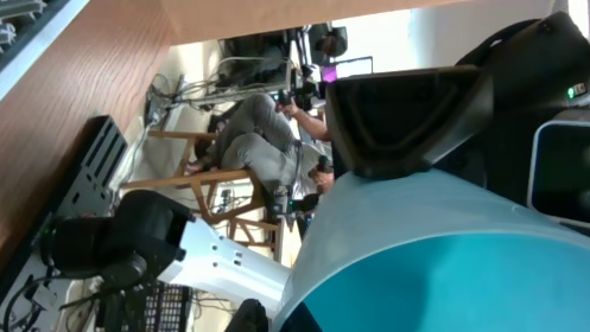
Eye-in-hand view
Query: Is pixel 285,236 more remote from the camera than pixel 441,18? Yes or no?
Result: no
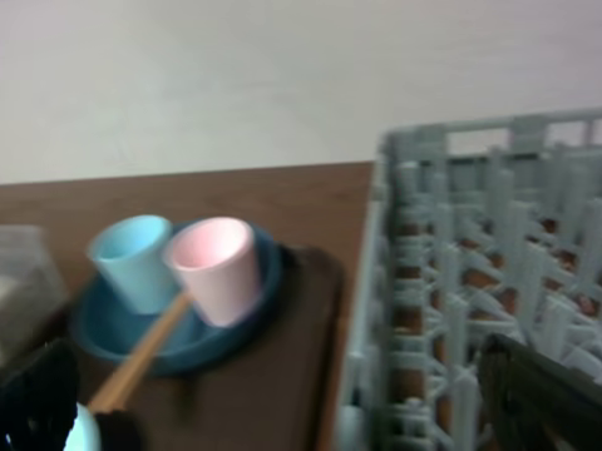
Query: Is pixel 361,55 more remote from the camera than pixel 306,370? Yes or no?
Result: yes
